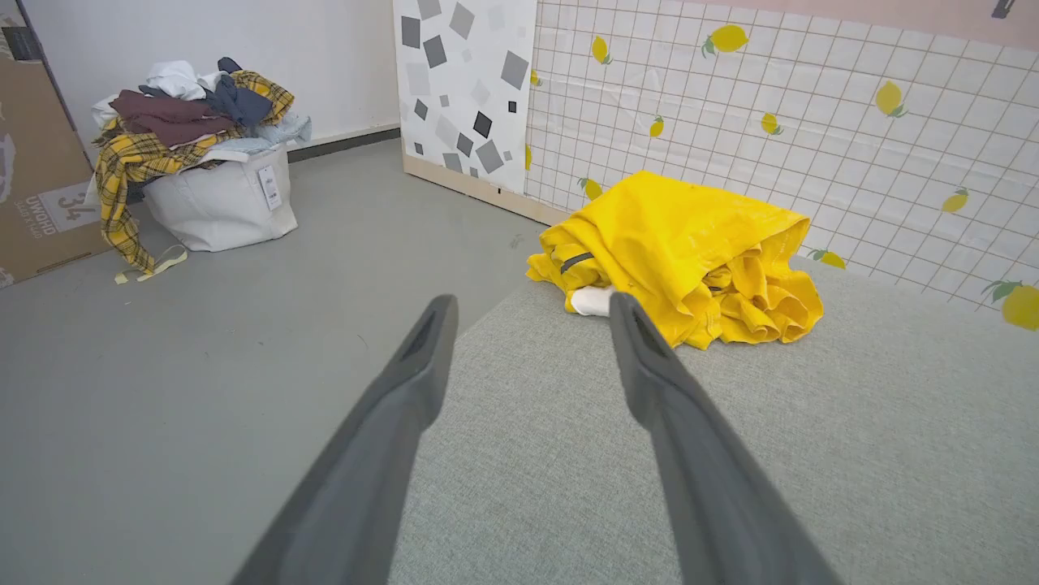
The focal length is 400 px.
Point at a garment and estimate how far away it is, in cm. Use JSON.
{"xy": [182, 120], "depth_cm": 88.1}
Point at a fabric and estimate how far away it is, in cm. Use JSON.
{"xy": [881, 411], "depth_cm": 26.7}
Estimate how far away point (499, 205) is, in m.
1.384
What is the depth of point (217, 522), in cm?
54.6
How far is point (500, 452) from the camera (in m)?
0.246
